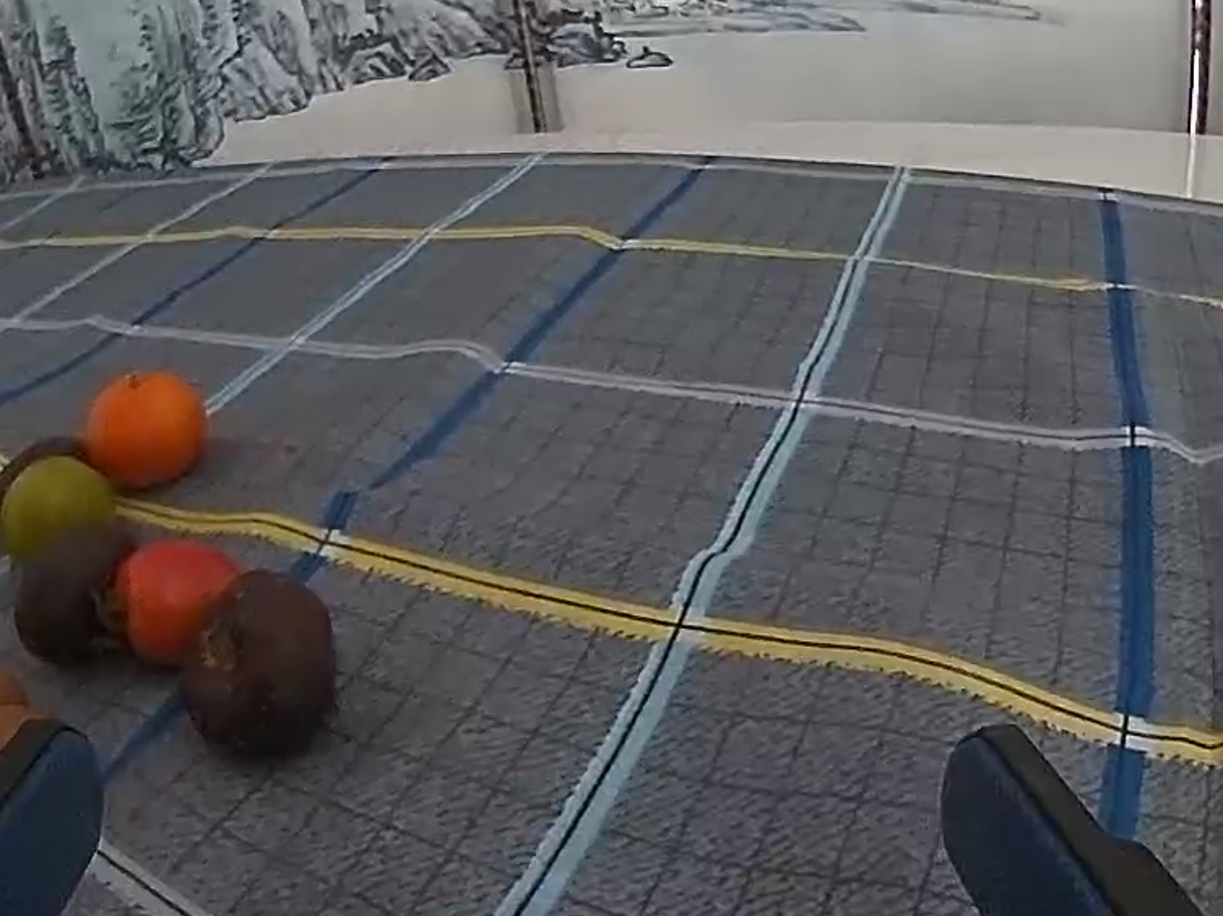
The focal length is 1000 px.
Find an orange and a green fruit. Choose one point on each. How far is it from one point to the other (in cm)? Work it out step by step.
Orange: pixel (148, 423), depth ≈ 31.0 cm
Green fruit: pixel (57, 496), depth ≈ 27.0 cm
Difference across the image ≈ 2.6 cm
Depth difference = 31.0 - 27.0 = 4.0 cm
Straight-line distance = sqrt(difference across the image^2 + depth difference^2) = sqrt(2.6^2 + 4.0^2) = 4.8 cm
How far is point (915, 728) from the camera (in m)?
0.19
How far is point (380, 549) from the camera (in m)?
0.27
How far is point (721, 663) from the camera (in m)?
0.22
